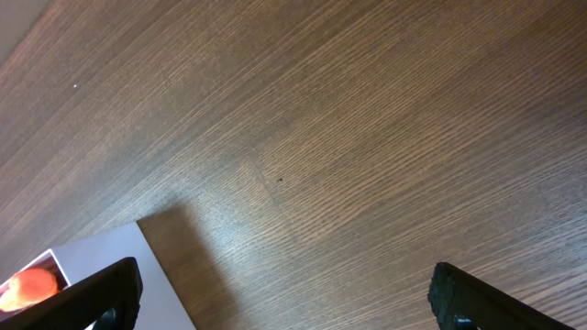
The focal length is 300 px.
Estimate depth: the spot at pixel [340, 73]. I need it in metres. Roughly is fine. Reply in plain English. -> The camera is separated from the spot at pixel [340, 73] by 0.26 m.
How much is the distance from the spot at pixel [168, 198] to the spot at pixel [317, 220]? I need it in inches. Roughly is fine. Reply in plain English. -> The estimated distance from the spot at pixel [317, 220] to the spot at pixel [168, 198] is 6 in.
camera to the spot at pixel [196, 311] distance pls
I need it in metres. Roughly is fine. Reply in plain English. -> Measured from the camera, the spot at pixel [196, 311] is 0.31 m away.
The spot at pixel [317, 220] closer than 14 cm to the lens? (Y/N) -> N
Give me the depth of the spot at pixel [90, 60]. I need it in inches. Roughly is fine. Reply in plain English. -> In camera coordinates, the spot at pixel [90, 60] has a depth of 13 in.
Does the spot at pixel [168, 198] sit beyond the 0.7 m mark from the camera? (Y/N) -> N
